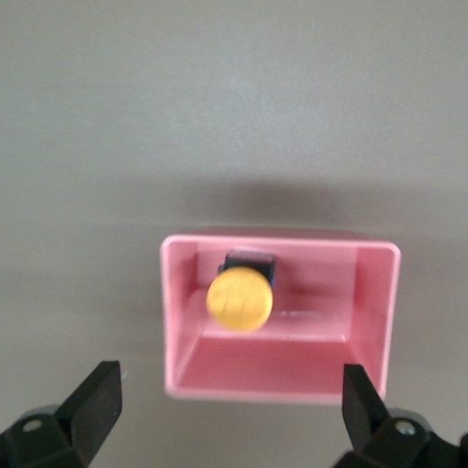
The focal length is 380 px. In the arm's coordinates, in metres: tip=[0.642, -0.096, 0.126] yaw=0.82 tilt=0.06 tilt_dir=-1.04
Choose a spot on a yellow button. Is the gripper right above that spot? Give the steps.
Yellow button: pixel (238, 299)
Going straight down, the gripper lands at: (242, 319)
Gap right in the picture: about -0.002 m
Gap up in the picture: about 0.012 m
Picture right, in the arm's axes = (cos(yaw), sin(yaw)) = (cos(0.82), sin(0.82)) = (0.682, 0.731)
Picture up, in the arm's axes = (-sin(yaw), cos(yaw)) = (-0.731, 0.682)
Move = gap right * picture right + gap up * picture up = -0.002 * (0.682, 0.731) + 0.012 * (-0.731, 0.682) = (-0.010, 0.007) m
Goal = tip + move = (0.642, -0.096) + (-0.010, 0.007) = (0.632, -0.089) m
Length of the move = sqrt((-0.010)^2 + 0.007^2) = 0.012 m
Lined up (within 0.02 m)? 0.012 < 0.02, so yes
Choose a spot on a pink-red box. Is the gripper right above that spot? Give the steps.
Pink-red box: pixel (376, 313)
Going straight down, the gripper lands at: (242, 319)
Gap right in the picture: about 0.089 m
Gap up in the picture: about -0.009 m
Picture right, in the arm's axes = (cos(yaw), sin(yaw)) = (cos(0.82), sin(0.82)) = (0.682, 0.731)
Picture up, in the arm's axes = (-sin(yaw), cos(yaw)) = (-0.731, 0.682)
Move = gap right * picture right + gap up * picture up = 0.089 * (0.682, 0.731) + (-0.009) * (-0.731, 0.682) = (0.067, 0.059) m
Goal = tip + move = (0.642, -0.096) + (0.067, 0.059) = (0.709, -0.037) m
Length of the move = sqrt(0.067^2 + 0.059^2) = 0.089 m
Lined up (within 0.02 m)? 0.089 >= 0.02, so no
